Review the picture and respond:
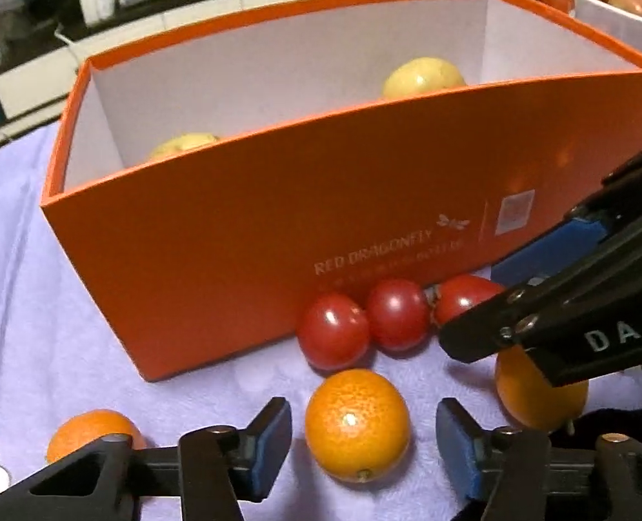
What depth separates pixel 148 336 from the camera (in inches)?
7.42

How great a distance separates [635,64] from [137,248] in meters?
0.260

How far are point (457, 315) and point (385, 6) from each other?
0.759ft

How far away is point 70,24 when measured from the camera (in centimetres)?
127.3

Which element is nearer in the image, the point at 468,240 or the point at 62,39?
the point at 468,240

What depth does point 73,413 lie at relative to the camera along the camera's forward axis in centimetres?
19.9

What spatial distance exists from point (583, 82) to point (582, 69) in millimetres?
100

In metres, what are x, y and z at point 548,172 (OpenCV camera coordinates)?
(0.104, -0.043, 0.204)

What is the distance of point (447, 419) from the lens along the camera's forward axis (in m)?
0.125

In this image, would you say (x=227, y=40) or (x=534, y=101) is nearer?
(x=534, y=101)

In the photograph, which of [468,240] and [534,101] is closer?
[534,101]

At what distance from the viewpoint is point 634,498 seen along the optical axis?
0.193ft

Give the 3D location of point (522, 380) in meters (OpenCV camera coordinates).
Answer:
(0.073, 0.043, 0.160)

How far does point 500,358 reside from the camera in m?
0.171

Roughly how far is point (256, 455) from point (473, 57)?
34.4 cm

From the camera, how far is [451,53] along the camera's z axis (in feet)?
1.104

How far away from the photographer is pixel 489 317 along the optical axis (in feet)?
0.507

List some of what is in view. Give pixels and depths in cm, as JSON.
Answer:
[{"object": "orange box", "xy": [293, 227], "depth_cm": 17.7}, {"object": "purple tablecloth", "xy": [2, 253], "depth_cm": 29.6}]
